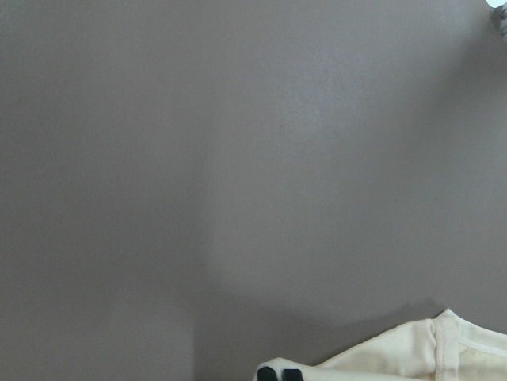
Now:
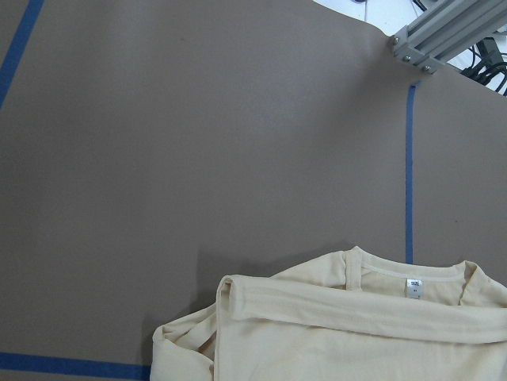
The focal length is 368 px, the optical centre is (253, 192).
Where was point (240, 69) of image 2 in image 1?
[289, 38]
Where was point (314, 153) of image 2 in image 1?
[391, 167]
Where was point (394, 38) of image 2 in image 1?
[502, 10]
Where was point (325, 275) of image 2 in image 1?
[404, 358]
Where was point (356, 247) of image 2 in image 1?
[450, 311]
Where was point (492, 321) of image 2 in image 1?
out of view
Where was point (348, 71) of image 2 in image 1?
[440, 51]
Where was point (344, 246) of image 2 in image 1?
[430, 308]
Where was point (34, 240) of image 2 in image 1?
out of view
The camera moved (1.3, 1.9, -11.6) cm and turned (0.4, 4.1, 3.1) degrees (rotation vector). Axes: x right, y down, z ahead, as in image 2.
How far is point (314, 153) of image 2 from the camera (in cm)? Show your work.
Same point in image 1: (391, 167)
Lens distortion: small
With the camera's turn undone = (391, 167) rotated by (-0.4, -4.1, -3.1) degrees = (360, 164)
Parallax in x = 360 − 314 = 46 px
Pixels from centre = 360 − 253 = 107 px
Depth = (focal length × move right − pixels from centre × move ahead) / parallax = (368 × 1.3 − 107 × (-11.6)) / 46 = (478.4 − (-1241.2)) / 46 = 1719.6 / 46 = 37.4 cm
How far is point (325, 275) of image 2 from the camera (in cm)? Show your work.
Same point in image 1: (404, 358)
Lens distortion: small
With the camera's turn undone = (404, 358) rotated by (-0.4, -4.1, -3.1) degrees = (383, 349)
Parallax in y = 349 − 275 = 74 px
Pixels from centre = 349 − 192 = 157 px
Depth = (focal length × move down − pixels from centre × move ahead) / parallax = (368 × 1.9 − 157 × (-11.6)) / 74 = (699.2 − (-1821.2)) / 74 = 2520.4 / 74 = 34.1 cm
